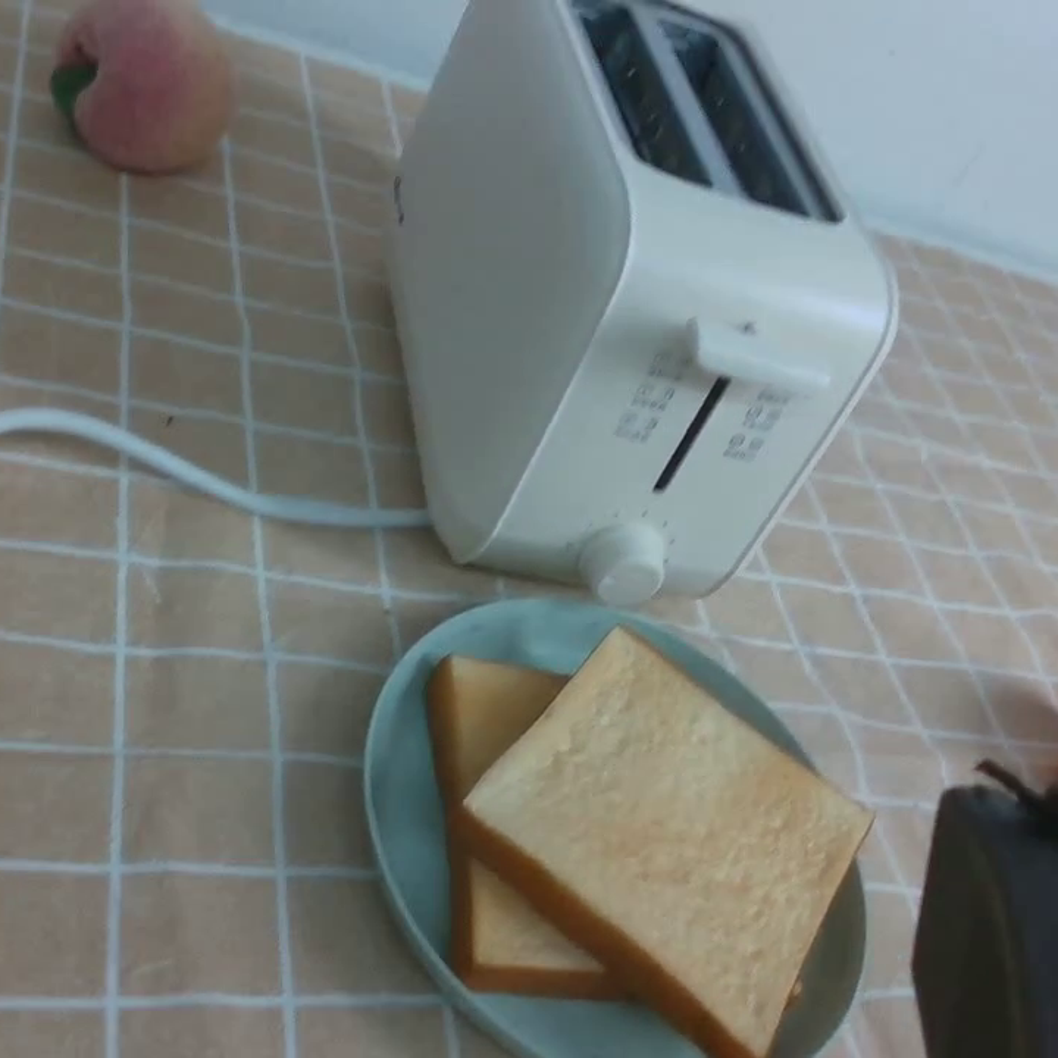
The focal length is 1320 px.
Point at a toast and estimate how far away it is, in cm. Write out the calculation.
Position in the image: (670, 839)
Opposite edges: (534, 725), (808, 949)
Span in the image = sqrt((808 - 534)^2 + (949 - 725)^2) = 354 px
Actual span ≈ 10.7 cm
Depth = focal length * actual span / span in the image = 1320 * 10.7 / 354 = 39.9 cm
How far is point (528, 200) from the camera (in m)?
0.46
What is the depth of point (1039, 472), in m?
0.78
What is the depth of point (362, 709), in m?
0.46
